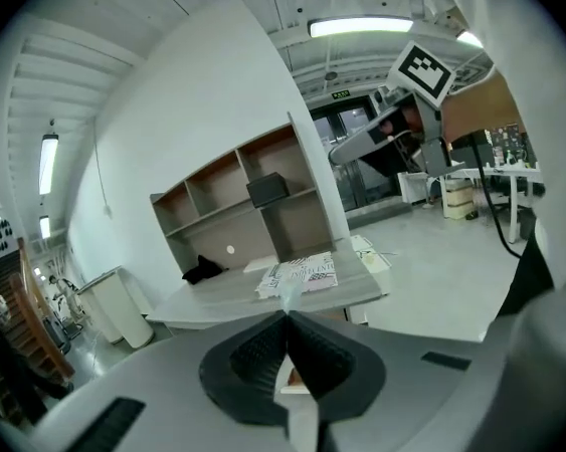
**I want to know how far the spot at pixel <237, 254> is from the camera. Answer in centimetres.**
around 88.1 cm

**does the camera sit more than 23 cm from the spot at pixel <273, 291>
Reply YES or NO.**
YES

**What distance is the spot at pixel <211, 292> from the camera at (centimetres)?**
around 64.5 cm

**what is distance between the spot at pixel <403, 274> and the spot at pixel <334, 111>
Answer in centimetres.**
around 340.0 cm

